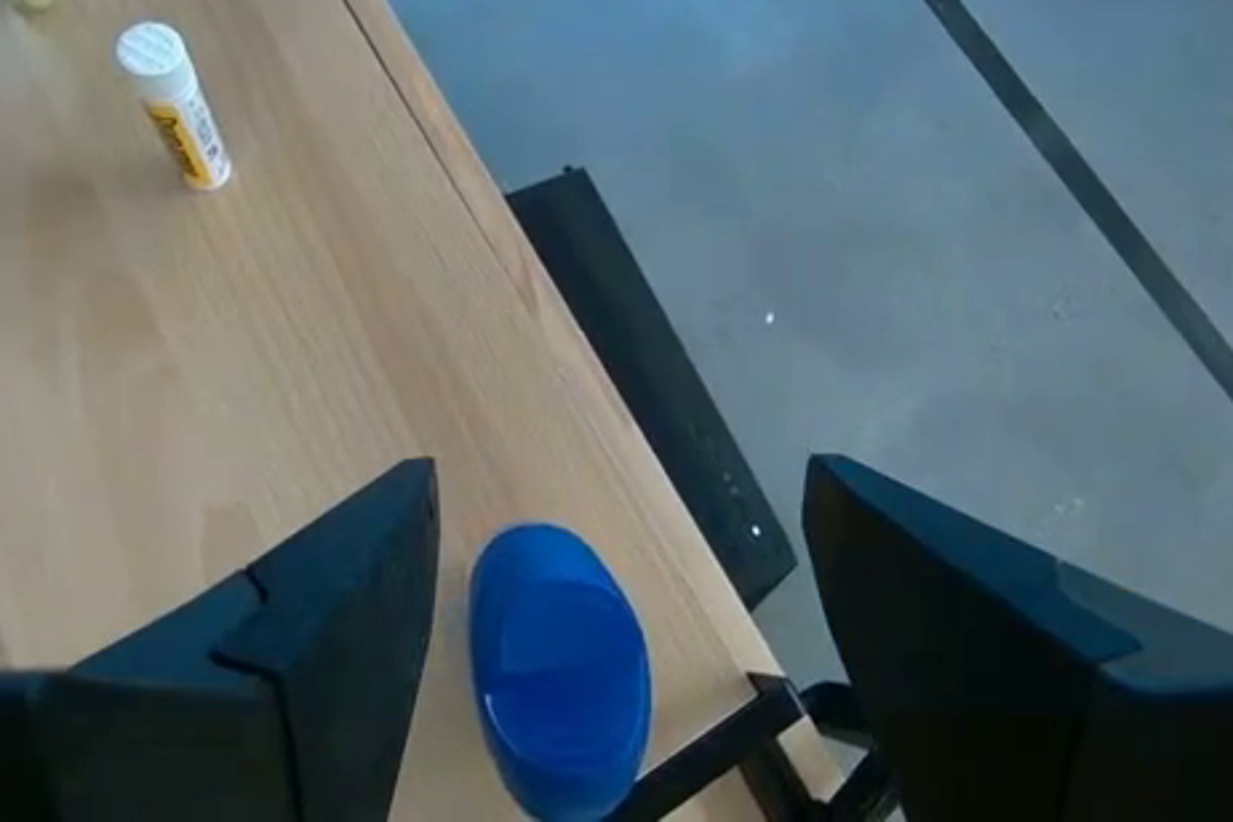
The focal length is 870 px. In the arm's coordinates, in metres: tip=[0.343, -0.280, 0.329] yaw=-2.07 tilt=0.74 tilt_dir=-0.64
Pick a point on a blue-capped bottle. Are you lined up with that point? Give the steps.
Blue-capped bottle: pixel (564, 660)
Where the gripper would land if lowered vertically: (542, 575)
Offset right in the picture ≈ 0.006 m
Offset up in the picture ≈ -0.019 m
Picture right, in the arm's axes = (cos(yaw), sin(yaw)) = (cos(-2.07), sin(-2.07)) = (-0.479, -0.878)
Picture up, in the arm's axes = (-sin(yaw), cos(yaw)) = (0.878, -0.479)
Move = offset right × picture right + offset up × picture up = 0.006 × (-0.479, -0.878) + (-0.019) × (0.878, -0.479) = (-0.020, 0.004) m
Goal = tip + move = (0.343, -0.280) + (-0.020, 0.004) = (0.323, -0.276) m
Distance to move = √((-0.020)² + 0.004²) = 0.02040 m
Lined up (within 0.02 m)? 0.02040 ≥ 0.02, so no
